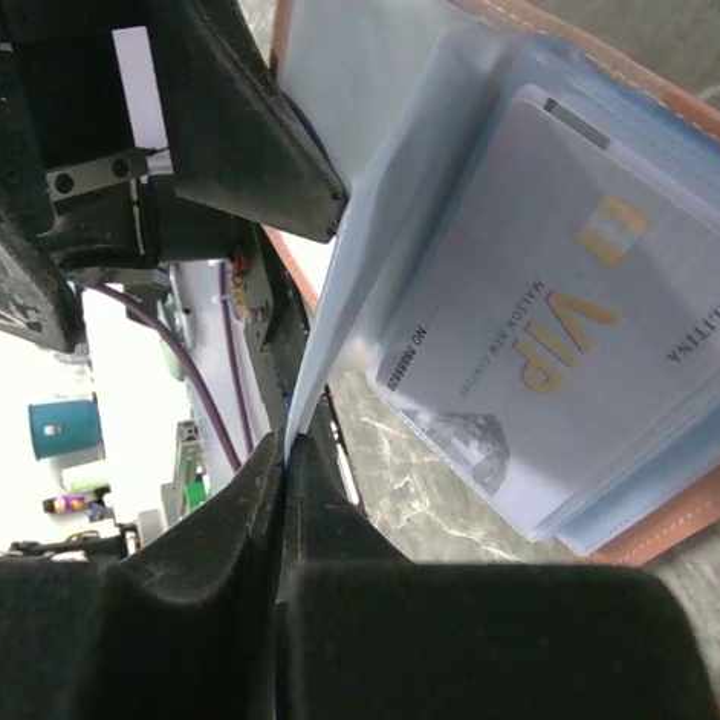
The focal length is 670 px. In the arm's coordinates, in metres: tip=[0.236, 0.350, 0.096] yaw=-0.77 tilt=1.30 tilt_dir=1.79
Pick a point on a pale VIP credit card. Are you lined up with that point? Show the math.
Pale VIP credit card: pixel (586, 301)
Spot straight below the gripper: (442, 425)
Error right in the picture ~ 0.034 m
Error up in the picture ~ 0.037 m
Picture right, in the arm's axes = (cos(yaw), sin(yaw)) = (cos(-0.77), sin(-0.77)) = (0.718, -0.696)
Picture up, in the arm's axes = (-sin(yaw), cos(yaw)) = (0.696, 0.718)
Move = error right * picture right + error up * picture up = 0.034 * (0.718, -0.696) + 0.037 * (0.696, 0.718) = (0.050, 0.003) m
Goal = tip + move = (0.236, 0.350) + (0.050, 0.003) = (0.286, 0.353) m
Distance to move = sqrt(0.050**2 + 0.003**2) = 0.050 m
Lined up (within 0.02 m)? 0.050 >= 0.02, so no
